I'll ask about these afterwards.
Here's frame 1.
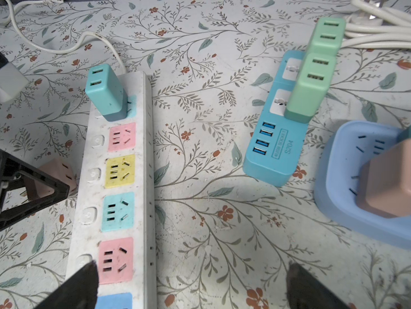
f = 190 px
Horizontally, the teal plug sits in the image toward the right.
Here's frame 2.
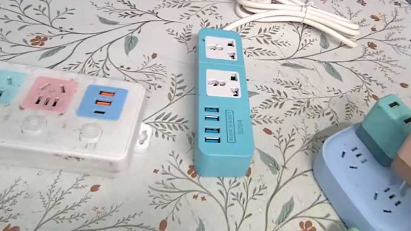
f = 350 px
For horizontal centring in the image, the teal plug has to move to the left.
